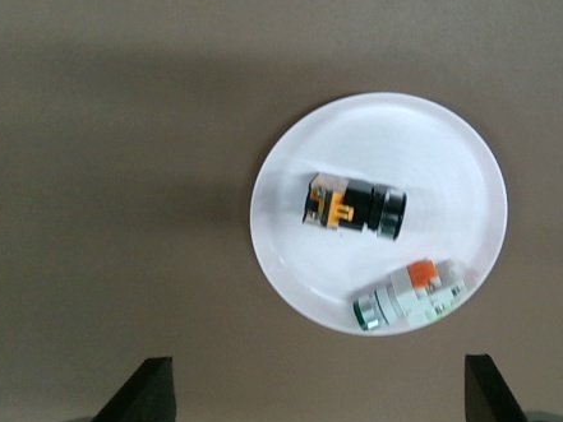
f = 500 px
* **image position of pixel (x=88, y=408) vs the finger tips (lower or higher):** lower
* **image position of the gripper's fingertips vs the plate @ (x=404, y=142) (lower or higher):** lower
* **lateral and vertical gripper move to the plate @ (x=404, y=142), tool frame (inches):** 2.0 to the right; 2.7 up
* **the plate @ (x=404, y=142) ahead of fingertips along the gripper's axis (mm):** 197
